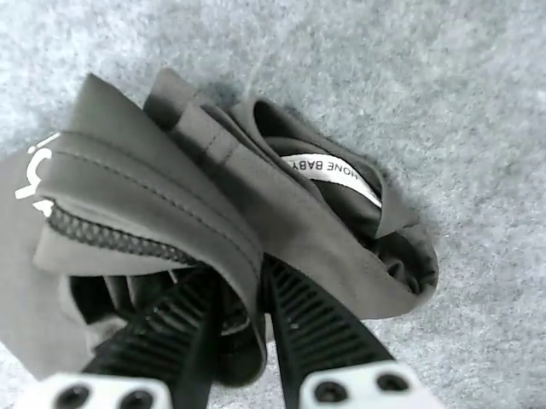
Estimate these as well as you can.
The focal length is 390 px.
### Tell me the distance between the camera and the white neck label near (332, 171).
145 mm

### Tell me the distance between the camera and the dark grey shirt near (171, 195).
101 mm

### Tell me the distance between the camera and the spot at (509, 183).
162 mm

